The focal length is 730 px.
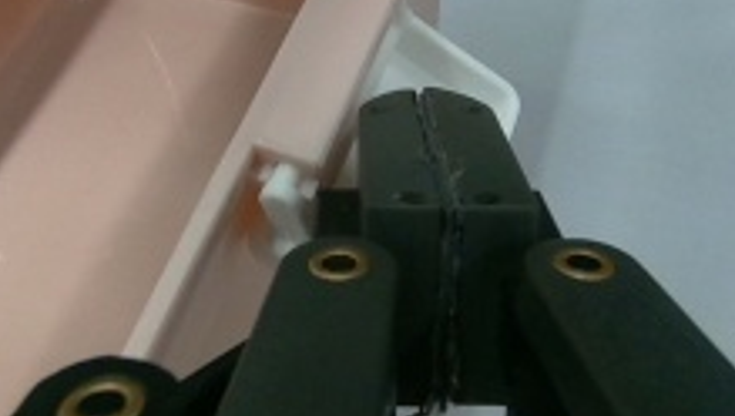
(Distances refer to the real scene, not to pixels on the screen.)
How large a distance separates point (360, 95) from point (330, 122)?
1.2 cm

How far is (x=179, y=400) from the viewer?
0.063 meters

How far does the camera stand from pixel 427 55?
0.104 metres

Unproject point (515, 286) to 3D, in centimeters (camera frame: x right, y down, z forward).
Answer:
(1.6, 0.9, 8.0)

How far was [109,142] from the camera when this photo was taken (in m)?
0.239

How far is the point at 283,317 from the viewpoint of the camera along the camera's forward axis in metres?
0.068

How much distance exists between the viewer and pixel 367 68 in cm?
8.6

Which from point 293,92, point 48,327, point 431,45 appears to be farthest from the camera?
point 48,327

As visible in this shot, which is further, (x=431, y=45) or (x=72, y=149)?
(x=72, y=149)

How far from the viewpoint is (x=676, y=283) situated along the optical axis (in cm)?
21.2

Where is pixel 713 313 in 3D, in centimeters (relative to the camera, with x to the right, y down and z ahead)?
(9.8, 3.0, 20.8)

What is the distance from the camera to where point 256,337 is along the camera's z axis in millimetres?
65

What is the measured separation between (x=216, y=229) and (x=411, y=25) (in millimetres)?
42

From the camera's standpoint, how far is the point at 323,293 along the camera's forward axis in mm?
71

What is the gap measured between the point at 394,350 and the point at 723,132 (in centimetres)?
20.6

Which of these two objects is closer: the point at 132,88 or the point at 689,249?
the point at 689,249

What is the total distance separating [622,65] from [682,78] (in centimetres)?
2.0

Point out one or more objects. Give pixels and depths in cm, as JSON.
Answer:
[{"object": "white latch", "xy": [451, 65], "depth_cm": 10.5}]
